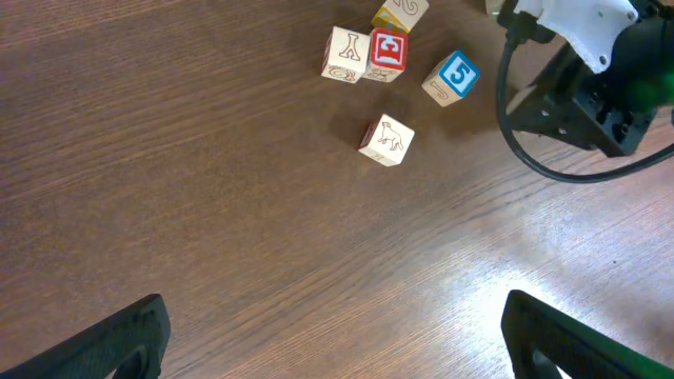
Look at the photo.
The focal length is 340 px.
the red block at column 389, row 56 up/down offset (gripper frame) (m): up by 0.05
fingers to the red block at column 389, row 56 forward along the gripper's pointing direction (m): 0.22
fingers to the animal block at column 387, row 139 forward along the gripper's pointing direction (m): 0.19
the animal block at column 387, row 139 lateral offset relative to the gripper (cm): right by 4
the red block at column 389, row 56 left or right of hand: right
